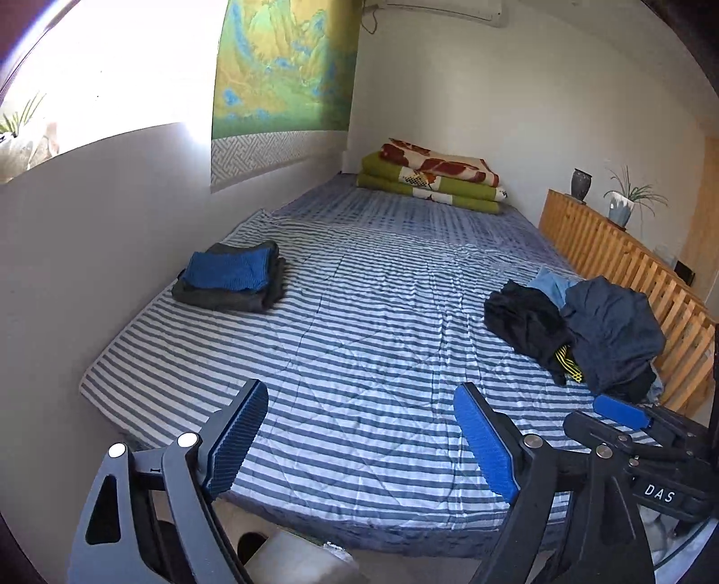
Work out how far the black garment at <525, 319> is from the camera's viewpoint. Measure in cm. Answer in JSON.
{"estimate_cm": 56}
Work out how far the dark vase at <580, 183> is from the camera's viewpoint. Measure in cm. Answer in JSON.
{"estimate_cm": 109}
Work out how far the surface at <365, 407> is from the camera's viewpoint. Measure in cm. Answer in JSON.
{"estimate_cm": 42}
